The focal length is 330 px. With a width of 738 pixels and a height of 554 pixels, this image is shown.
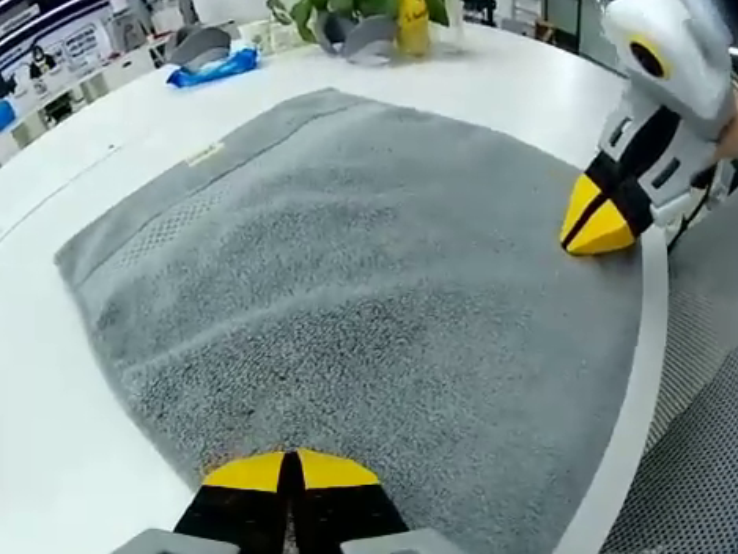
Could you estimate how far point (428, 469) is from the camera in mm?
112

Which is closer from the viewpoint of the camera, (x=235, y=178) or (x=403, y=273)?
(x=403, y=273)

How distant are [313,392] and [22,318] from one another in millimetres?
234

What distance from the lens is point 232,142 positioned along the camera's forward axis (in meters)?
0.280

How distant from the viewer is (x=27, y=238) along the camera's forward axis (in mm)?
208

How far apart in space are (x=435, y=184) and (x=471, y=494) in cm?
19.0

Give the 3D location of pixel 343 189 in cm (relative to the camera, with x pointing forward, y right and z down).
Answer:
(22.0, -1.6, -5.9)

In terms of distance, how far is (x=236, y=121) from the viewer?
0.318m

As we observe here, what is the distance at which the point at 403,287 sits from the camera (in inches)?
6.57

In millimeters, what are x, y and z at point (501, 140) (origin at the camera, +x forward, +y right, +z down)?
(285, 132, -130)

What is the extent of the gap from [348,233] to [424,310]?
0.065 metres

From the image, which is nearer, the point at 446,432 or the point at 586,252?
the point at 446,432

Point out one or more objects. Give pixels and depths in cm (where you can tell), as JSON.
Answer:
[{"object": "yellow bottle", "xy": [413, 5]}, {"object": "white table", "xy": [0, 391]}, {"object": "plain grey towel", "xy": [362, 280], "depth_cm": 16.8}]

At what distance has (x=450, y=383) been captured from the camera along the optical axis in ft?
0.443

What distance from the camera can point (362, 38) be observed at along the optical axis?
1.408ft

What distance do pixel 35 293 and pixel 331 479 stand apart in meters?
0.265

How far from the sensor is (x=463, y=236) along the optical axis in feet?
0.632

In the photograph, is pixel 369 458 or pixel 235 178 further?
pixel 235 178
